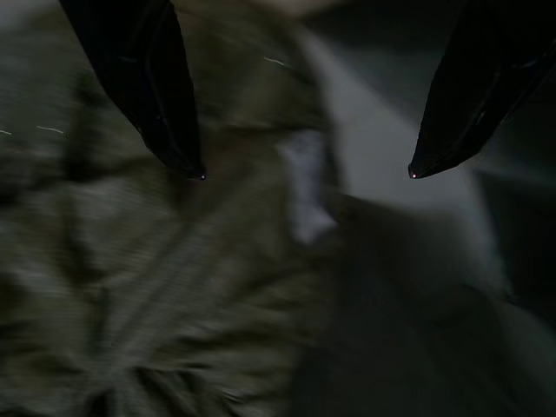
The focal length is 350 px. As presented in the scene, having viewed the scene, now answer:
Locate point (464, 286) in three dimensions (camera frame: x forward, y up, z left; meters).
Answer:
(0.910, -0.192, -0.491)

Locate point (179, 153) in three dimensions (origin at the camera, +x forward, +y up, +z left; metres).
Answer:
(0.094, 0.017, 0.027)

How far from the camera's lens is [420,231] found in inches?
33.33

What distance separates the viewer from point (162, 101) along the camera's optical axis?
77 millimetres

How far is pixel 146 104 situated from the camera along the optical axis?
0.076 meters

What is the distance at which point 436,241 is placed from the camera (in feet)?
2.836

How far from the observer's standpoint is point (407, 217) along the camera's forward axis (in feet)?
2.694

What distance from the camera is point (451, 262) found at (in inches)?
34.91

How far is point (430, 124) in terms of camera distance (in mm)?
103

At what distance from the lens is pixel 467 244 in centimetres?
86.8

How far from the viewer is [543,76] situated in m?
0.068
